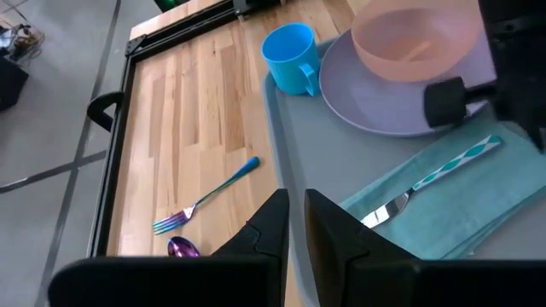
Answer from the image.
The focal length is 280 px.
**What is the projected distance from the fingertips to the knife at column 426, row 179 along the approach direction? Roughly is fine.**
~22 cm.

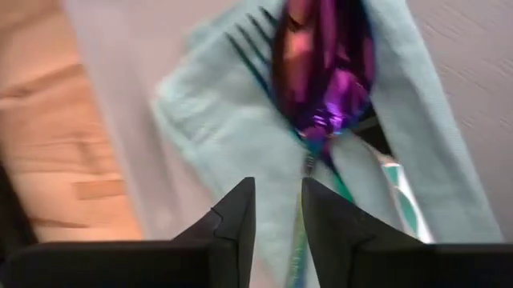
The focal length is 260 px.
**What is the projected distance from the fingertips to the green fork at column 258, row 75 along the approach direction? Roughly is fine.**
~4 cm.

